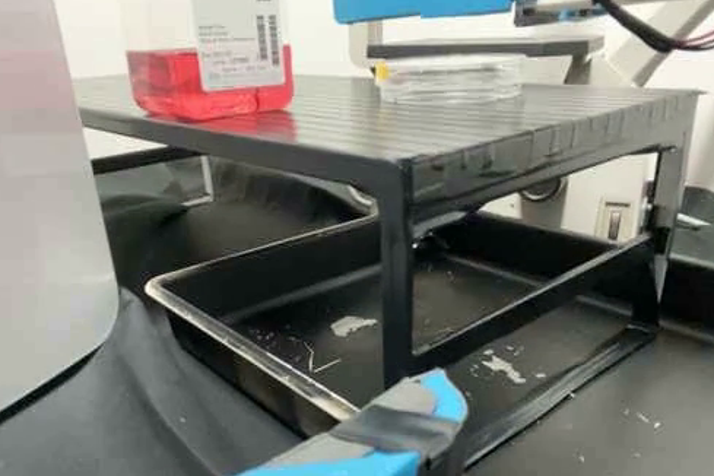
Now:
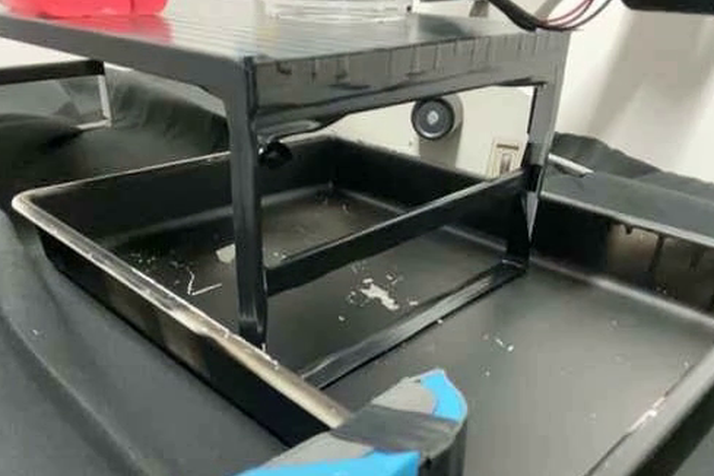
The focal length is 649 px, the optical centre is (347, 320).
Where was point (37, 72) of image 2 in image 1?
[148, 157]
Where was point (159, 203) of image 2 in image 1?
[274, 279]
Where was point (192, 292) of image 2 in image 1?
[314, 369]
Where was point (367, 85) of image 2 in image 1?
[509, 171]
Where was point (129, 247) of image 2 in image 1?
[248, 324]
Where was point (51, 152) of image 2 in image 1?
[165, 231]
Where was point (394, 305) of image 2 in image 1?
[521, 378]
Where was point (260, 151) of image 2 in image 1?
[414, 245]
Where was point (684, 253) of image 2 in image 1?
out of view
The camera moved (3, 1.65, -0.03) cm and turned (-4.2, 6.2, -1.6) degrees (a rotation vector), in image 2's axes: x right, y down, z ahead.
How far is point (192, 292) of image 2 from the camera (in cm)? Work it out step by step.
In image 1: (314, 369)
Lens distortion: small
With the camera's turn undone = (314, 369) rotated by (4.2, -6.2, 1.6) degrees = (242, 320)
Disparity in x = 242 - 192 = 50 px
Pixels from centre = 242 - 347 = -105 px
Depth = (focal length * move right - pixels from centre * move ahead) / disparity = (649 * 3 - (-105) * (-0.03)) / 50 = (1947 - 3.15) / 50 = 1943.85 / 50 = 38.9 cm
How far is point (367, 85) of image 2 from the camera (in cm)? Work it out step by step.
In image 1: (509, 171)
Lens distortion: small
With the camera's turn undone = (509, 171) rotated by (4.2, -6.2, 1.6) degrees = (443, 127)
Disparity in x = 443 - 367 = 76 px
Pixels from centre = 443 - 347 = 96 px
Depth = (focal length * move right - pixels from centre * move ahead) / disparity = (649 * 3 - 96 * (-0.03)) / 76 = (1947 - (-2.88)) / 76 = 1949.88 / 76 = 25.7 cm
